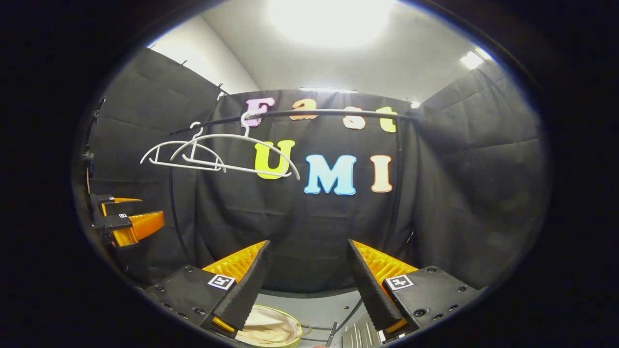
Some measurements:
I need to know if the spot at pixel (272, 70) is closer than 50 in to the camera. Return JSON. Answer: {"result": false}
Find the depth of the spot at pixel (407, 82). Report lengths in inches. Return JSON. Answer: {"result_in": 71.5}
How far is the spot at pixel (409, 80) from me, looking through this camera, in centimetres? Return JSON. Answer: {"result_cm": 174.5}
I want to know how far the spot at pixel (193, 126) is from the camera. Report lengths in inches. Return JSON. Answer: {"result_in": 17.0}
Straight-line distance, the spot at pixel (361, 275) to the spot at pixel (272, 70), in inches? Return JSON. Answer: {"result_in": 113.4}
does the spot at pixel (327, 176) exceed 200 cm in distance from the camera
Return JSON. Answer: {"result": false}
